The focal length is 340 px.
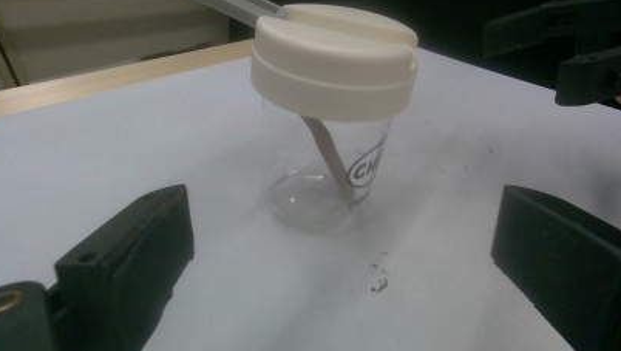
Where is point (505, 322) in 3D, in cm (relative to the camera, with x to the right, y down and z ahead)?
(10.3, 7.7, 17.5)

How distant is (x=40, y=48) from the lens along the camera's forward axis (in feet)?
3.85

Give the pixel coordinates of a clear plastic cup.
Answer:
(329,178)

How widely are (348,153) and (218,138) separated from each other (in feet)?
0.49

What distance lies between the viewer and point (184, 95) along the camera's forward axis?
33.4 cm

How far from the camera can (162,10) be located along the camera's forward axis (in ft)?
4.74

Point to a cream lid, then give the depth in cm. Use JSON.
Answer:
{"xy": [334, 61], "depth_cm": 13.1}

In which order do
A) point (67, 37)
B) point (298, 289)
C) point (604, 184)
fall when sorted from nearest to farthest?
1. point (298, 289)
2. point (604, 184)
3. point (67, 37)

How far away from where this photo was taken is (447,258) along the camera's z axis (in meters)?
0.21

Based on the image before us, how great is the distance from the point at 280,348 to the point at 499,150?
0.893 ft

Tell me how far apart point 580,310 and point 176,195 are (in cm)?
9.2

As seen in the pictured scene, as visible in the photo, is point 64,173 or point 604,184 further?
point 604,184

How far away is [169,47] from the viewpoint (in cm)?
154.8

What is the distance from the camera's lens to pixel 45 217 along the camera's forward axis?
0.645 ft

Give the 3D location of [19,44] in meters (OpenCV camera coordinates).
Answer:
(-0.984, -0.444, 1.122)

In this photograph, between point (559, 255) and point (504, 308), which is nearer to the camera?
point (559, 255)

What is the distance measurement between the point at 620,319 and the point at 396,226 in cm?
16.2

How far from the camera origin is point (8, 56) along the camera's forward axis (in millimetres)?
1111

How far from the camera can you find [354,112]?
0.14m
